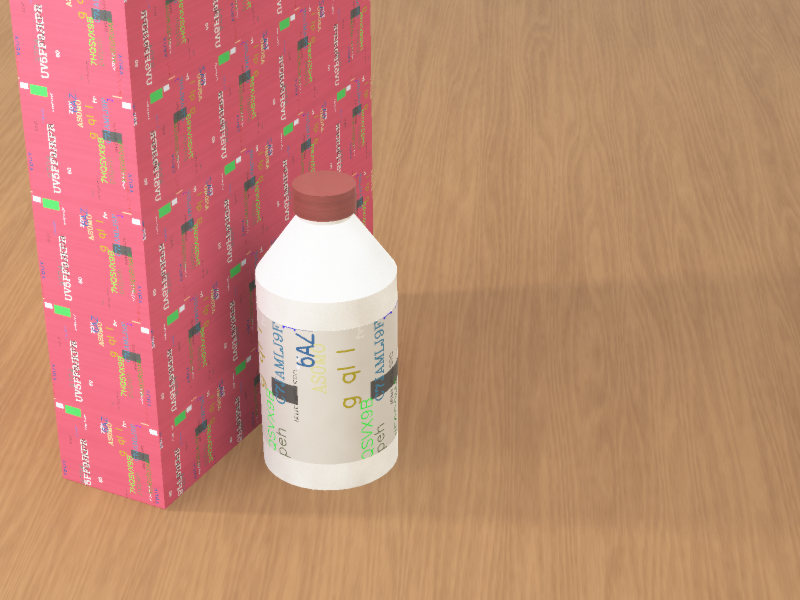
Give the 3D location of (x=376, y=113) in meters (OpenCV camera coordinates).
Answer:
(-0.018, -0.140, 1.286)

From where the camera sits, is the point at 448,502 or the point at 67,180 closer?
the point at 67,180

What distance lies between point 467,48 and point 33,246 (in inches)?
18.57

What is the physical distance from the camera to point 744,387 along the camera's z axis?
92.5 cm

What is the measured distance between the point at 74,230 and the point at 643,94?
652mm

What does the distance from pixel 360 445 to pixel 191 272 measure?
0.118 meters

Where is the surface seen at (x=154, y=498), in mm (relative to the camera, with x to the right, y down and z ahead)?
(-118, 95, 824)

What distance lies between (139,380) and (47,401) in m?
0.139

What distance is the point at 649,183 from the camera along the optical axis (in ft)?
3.834

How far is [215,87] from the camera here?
78.5cm

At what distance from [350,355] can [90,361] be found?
0.122 metres

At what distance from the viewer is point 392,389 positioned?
0.837m

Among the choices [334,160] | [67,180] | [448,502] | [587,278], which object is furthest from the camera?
[587,278]

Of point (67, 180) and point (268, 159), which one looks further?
point (268, 159)

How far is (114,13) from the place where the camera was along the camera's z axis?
2.337ft

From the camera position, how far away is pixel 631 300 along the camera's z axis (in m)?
1.016

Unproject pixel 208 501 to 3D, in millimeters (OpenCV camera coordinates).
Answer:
(-93, 98, 831)

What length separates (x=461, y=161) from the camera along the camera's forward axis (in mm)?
1204

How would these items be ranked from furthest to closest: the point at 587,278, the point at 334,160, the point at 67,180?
the point at 587,278
the point at 334,160
the point at 67,180

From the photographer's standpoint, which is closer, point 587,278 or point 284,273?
point 284,273

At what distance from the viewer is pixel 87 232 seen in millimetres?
771

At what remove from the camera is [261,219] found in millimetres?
849

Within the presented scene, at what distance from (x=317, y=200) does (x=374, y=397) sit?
10.3cm
